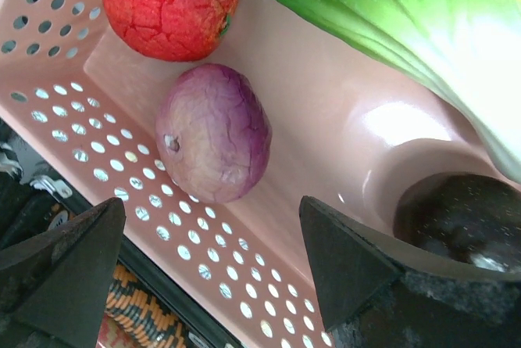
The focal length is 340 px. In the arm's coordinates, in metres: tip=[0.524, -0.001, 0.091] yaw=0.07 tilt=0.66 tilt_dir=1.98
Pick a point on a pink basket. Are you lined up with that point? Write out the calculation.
Pink basket: at (73, 89)
Spot straight below the gripper: (223, 188)
Offset right in the image ≈ -0.106 m
Offset up in the image ≈ 0.049 m
Image right, in the arm's axes = (cos(yaw), sin(yaw)) = (cos(0.07), sin(0.07)) = (0.998, 0.070)
Image up, in the arm's axes = (-sin(yaw), cos(yaw)) = (-0.070, 0.998)
Move = offset right × image right + offset up × image up = -0.106 × (0.998, 0.070) + 0.049 × (-0.070, 0.998) = (-0.109, 0.041) m
Goal = tip + move = (0.524, -0.001) + (-0.109, 0.041) = (0.415, 0.040) m
Length of the move = √((-0.109)² + 0.041²) = 0.116 m
Lined up (within 0.02 m)? 0.116 ≥ 0.02, so no
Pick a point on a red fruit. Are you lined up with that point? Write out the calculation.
Red fruit: at (169, 9)
Spot straight below the gripper: (223, 188)
Offset right in the image ≈ -0.025 m
Offset up in the image ≈ 0.085 m
Image right, in the arm's axes = (cos(yaw), sin(yaw)) = (cos(0.07), sin(0.07)) = (0.998, 0.070)
Image up, in the arm's axes = (-sin(yaw), cos(yaw)) = (-0.070, 0.998)
Move = offset right × image right + offset up × image up = -0.025 × (0.998, 0.070) + 0.085 × (-0.070, 0.998) = (-0.031, 0.083) m
Goal = tip + move = (0.524, -0.001) + (-0.031, 0.083) = (0.493, 0.082) m
Length of the move = √((-0.031)² + 0.083²) = 0.089 m
Lined up (within 0.02 m)? 0.089 ≥ 0.02, so no
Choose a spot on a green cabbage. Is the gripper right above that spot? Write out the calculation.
Green cabbage: at (447, 25)
Spot straight below the gripper: (223, 188)
Offset right in the image ≈ 0.089 m
Offset up in the image ≈ 0.074 m
Image right, in the arm's axes = (cos(yaw), sin(yaw)) = (cos(0.07), sin(0.07)) = (0.998, 0.070)
Image up, in the arm's axes = (-sin(yaw), cos(yaw)) = (-0.070, 0.998)
Move = offset right × image right + offset up × image up = 0.089 × (0.998, 0.070) + 0.074 × (-0.070, 0.998) = (0.084, 0.080) m
Goal = tip + move = (0.524, -0.001) + (0.084, 0.080) = (0.608, 0.079) m
Length of the move = √(0.084² + 0.080²) = 0.116 m
Lined up (within 0.02 m)? 0.116 ≥ 0.02, so no
